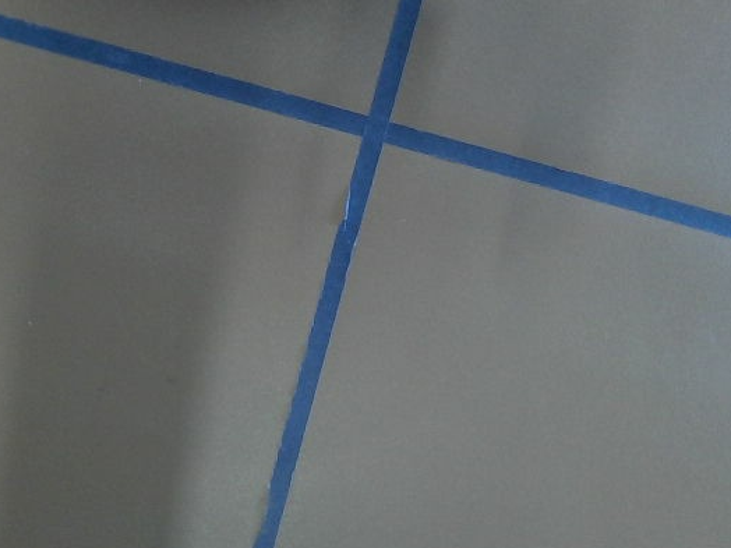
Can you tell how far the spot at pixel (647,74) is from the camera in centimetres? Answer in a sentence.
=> It's roughly 30.5 centimetres from the lens.
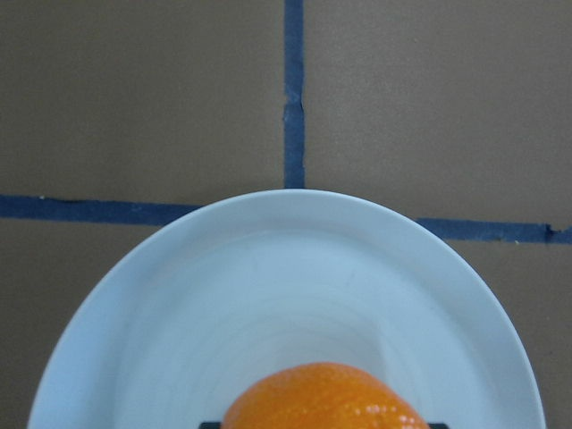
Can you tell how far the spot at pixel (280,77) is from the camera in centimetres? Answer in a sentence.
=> It's roughly 19.7 centimetres from the lens.
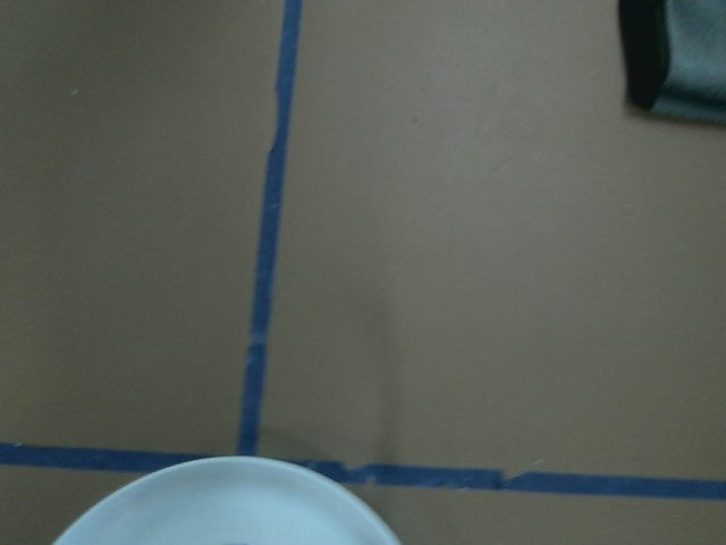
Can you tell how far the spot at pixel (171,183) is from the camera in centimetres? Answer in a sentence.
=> It's roughly 27.3 centimetres from the lens.
